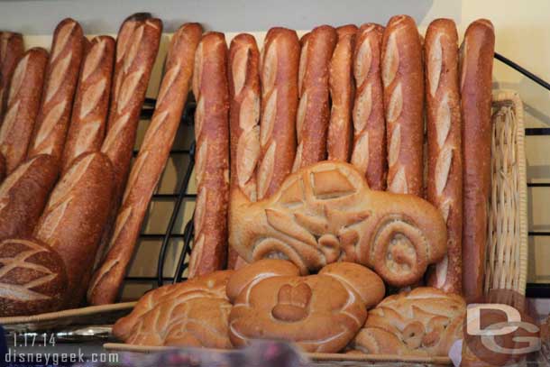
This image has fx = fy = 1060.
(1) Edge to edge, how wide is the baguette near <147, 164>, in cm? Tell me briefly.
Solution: Close to 6cm.
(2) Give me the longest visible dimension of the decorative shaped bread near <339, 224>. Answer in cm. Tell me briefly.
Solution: My estimate is 36cm.
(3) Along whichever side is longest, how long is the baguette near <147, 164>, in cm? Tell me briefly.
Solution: Roughly 57cm.
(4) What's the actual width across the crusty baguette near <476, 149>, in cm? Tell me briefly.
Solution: Something like 5cm.
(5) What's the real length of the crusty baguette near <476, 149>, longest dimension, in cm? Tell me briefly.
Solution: close to 50cm
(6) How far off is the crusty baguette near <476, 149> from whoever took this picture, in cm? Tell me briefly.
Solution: The depth is 189cm.
